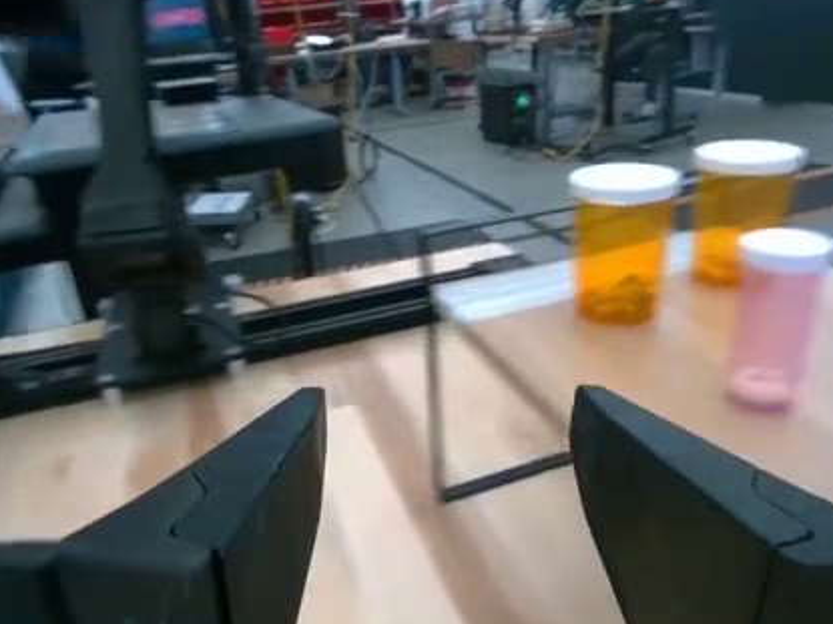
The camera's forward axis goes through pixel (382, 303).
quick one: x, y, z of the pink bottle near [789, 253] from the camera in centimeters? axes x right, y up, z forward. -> (12.9, 1.6, 20.9)
